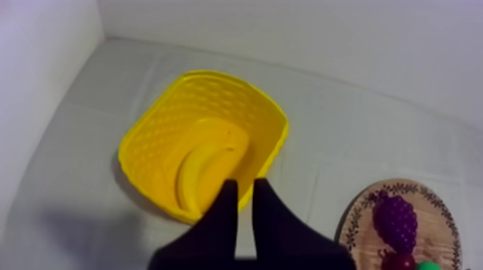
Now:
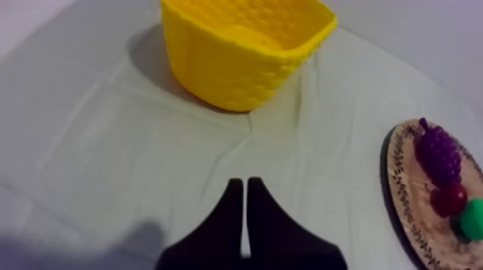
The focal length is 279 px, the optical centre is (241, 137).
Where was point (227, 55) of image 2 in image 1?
[183, 215]
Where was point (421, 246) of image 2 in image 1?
out of view
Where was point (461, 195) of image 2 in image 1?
[407, 264]
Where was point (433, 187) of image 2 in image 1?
[389, 249]
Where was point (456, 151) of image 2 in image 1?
[411, 220]
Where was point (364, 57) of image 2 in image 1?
[334, 111]
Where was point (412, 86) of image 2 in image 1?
[386, 131]
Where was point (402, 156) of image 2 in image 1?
[356, 231]
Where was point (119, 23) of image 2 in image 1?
[98, 134]
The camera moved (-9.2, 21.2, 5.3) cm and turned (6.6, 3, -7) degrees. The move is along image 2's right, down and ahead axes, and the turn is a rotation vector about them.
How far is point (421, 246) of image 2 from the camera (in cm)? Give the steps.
Match in image 1: out of view, so can't triangulate
Estimated depth ≈ 28.8 cm
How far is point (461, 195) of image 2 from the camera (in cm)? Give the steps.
Match in image 1: (407, 264)
Lens distortion: too large to triangulate
Estimated depth ≈ 31.8 cm
